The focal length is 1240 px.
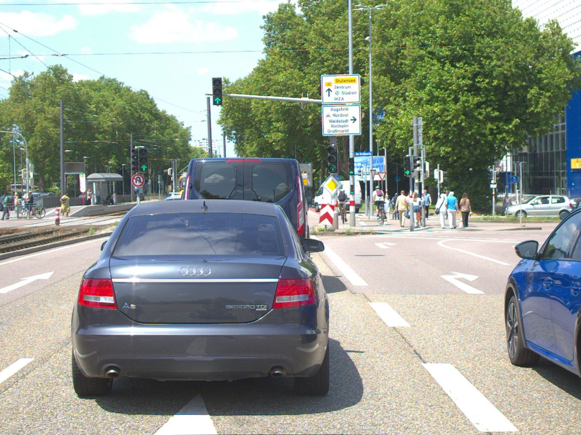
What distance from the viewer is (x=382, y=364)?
10.9 meters

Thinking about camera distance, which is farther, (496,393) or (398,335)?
(398,335)

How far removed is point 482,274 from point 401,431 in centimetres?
1515

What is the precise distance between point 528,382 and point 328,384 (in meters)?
2.03

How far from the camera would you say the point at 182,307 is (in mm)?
8211

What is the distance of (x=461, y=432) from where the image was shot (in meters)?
7.84

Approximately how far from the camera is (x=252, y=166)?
17754 millimetres

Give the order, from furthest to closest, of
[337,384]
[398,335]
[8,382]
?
1. [398,335]
2. [8,382]
3. [337,384]

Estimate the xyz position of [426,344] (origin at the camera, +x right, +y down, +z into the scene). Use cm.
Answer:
(134, 124, 1230)

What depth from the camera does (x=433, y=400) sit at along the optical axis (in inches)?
357

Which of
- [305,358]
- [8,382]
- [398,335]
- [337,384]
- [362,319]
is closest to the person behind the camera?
[305,358]

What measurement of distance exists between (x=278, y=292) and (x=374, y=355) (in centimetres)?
347

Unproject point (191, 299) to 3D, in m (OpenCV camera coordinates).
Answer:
(-0.65, 0.54, 8.25)

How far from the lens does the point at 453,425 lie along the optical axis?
26.5 feet

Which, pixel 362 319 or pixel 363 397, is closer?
pixel 363 397

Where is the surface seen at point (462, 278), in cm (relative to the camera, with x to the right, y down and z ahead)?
(302, 106, 2186)

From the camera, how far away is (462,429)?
802 centimetres

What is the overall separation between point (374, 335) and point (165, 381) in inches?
203

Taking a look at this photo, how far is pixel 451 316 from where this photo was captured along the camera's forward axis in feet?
49.8

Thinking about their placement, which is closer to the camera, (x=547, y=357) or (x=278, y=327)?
(x=278, y=327)

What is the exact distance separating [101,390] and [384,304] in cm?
832

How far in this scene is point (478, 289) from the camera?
19.3 metres

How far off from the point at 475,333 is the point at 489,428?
533 cm
